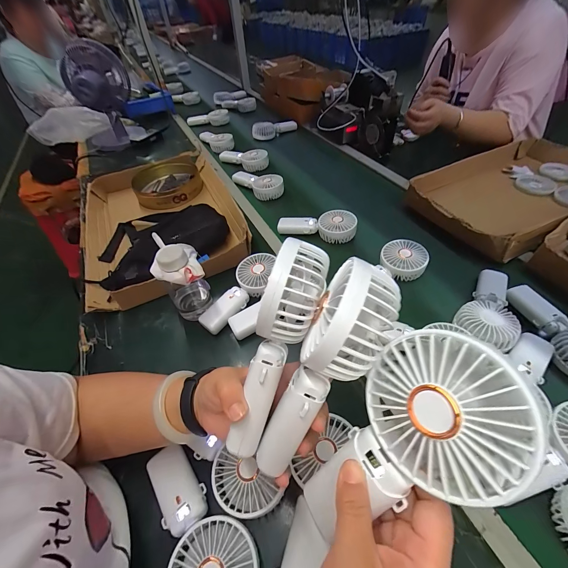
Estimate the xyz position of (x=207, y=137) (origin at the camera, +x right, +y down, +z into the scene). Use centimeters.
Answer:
(-27.4, -52.8, 100.7)

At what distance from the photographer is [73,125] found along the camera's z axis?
1.009 metres

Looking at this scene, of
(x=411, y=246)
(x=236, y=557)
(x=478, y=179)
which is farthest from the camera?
(x=478, y=179)

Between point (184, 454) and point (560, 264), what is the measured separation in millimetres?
683

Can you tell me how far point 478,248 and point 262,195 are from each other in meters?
0.523

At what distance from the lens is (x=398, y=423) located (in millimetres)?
169

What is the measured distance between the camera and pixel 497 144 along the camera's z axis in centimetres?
84.4

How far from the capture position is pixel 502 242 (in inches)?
21.57

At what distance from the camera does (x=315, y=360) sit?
19.0 centimetres

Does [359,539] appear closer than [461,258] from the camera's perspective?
Yes

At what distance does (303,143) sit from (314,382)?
0.978m

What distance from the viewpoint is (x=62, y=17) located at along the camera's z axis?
182.9 cm

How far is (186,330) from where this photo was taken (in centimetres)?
50.4

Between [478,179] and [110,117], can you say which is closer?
[478,179]

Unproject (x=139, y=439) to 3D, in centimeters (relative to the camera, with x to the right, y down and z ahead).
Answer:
(-16.2, 17.5, 31.4)

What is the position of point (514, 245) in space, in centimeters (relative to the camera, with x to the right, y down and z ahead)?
(46.0, -7.8, 55.8)

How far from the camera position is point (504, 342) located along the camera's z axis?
16.96 inches

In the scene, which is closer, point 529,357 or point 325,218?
point 529,357

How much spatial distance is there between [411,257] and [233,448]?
18.50 inches

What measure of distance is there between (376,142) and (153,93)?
88.5 cm

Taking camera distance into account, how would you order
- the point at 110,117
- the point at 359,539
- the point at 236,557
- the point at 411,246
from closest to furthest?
the point at 359,539
the point at 236,557
the point at 411,246
the point at 110,117

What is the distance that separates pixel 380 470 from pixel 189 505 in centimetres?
24.3

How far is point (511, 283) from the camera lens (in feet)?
1.684
